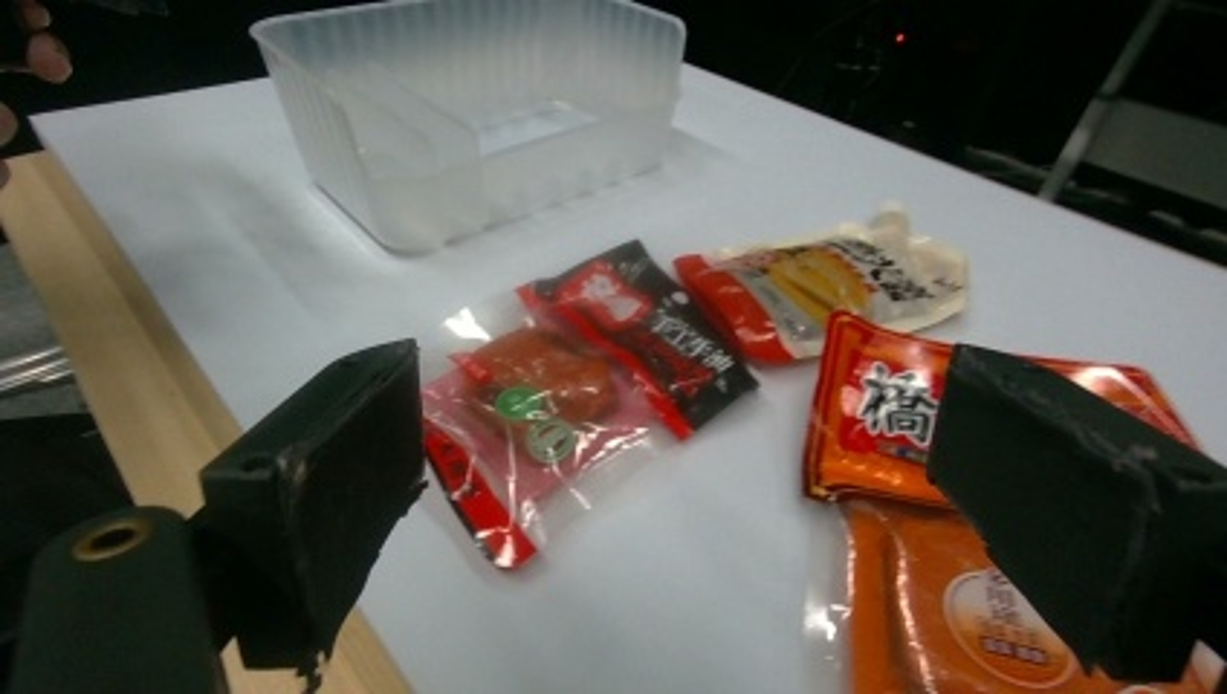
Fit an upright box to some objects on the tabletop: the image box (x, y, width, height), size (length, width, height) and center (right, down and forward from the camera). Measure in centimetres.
1. clear red snack packet: [423, 312, 231, 258]; [10.4, 8.7, 2.4]; [-4.8, 2.7, 25.2] cm

